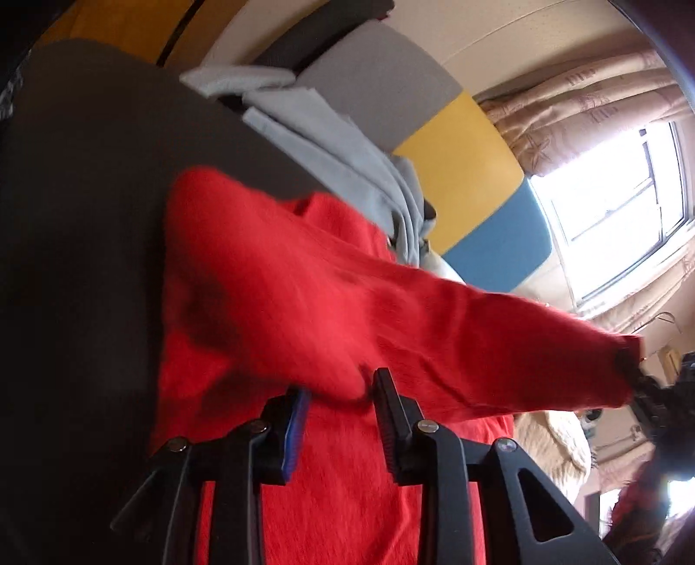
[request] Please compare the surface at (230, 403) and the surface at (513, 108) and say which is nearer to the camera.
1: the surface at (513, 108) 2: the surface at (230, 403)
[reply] 2
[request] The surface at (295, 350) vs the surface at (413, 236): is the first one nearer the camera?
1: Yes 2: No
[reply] 1
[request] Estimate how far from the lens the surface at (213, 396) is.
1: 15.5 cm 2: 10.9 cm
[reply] 2
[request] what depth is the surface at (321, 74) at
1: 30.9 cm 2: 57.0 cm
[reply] 2
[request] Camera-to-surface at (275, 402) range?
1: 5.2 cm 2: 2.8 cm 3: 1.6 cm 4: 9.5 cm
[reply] 4
